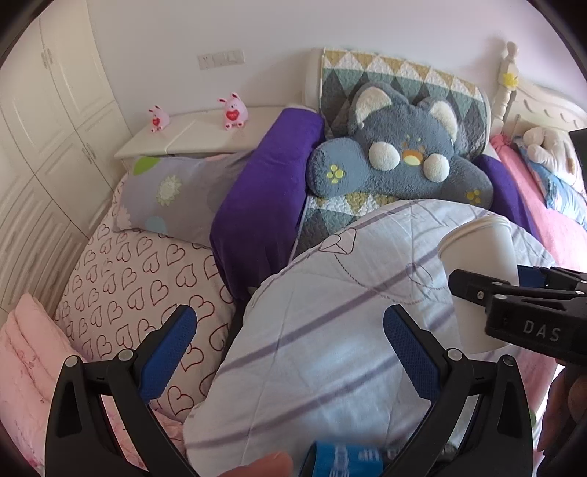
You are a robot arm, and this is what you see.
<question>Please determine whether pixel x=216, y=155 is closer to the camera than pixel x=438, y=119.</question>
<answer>No</answer>
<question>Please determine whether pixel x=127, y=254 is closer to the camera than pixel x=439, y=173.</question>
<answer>No</answer>
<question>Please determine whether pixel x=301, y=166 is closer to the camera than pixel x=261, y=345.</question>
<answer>No</answer>
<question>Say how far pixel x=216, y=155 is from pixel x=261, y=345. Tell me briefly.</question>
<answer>Roughly 30.7 inches.</answer>
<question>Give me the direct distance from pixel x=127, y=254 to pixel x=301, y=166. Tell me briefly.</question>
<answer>The distance is about 30.0 inches.</answer>
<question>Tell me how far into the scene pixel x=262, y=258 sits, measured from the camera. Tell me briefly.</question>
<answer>Close to 18.1 inches.</answer>
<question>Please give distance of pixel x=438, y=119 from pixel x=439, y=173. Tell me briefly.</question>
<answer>Around 7.3 inches.</answer>
